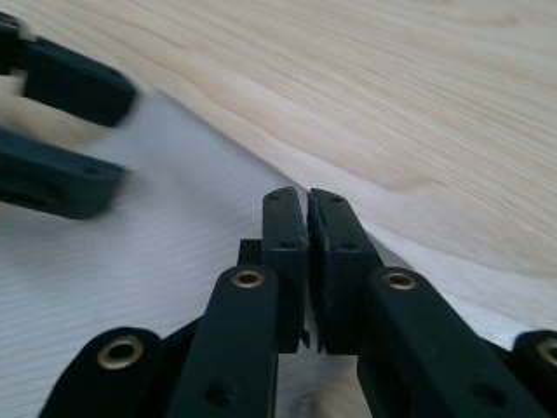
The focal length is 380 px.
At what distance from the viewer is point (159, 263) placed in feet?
0.422

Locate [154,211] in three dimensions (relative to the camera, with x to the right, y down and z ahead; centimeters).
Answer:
(-4.6, 0.1, 13.8)

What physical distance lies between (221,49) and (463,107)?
0.373 feet

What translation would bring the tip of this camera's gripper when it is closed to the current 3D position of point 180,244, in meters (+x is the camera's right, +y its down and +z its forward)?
(-0.041, 0.006, 0.018)

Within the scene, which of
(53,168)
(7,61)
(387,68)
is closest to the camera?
(53,168)

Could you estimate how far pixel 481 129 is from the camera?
142mm

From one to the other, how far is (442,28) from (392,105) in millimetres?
53

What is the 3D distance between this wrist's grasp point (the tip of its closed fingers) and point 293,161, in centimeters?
4.1

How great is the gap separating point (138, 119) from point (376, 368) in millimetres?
131

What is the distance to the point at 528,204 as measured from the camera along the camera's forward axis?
4.91 inches

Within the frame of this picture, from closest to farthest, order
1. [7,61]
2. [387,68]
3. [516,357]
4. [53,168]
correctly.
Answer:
[516,357], [53,168], [7,61], [387,68]

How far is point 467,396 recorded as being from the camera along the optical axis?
0.045 m

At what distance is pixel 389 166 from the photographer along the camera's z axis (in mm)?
139

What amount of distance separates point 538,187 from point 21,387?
0.585 feet

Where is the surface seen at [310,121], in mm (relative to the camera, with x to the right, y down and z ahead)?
(13, -36, 155)

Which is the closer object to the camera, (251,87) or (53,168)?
(53,168)

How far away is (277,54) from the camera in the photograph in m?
0.178

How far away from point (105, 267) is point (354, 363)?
8.9cm

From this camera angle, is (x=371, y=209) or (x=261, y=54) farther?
(x=261, y=54)

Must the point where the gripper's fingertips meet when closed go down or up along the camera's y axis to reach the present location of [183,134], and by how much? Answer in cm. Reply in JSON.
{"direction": "up", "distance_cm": 3.5}

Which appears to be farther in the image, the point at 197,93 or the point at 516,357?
the point at 197,93

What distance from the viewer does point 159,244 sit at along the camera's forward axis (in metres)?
0.132

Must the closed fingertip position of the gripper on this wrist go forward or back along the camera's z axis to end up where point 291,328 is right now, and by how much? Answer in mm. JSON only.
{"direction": "back", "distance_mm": 37}

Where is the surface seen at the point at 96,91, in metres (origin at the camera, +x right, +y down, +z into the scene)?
(-0.072, -0.047, 0.148)

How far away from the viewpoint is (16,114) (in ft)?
0.593

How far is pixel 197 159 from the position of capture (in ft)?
0.468

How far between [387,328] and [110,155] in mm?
130
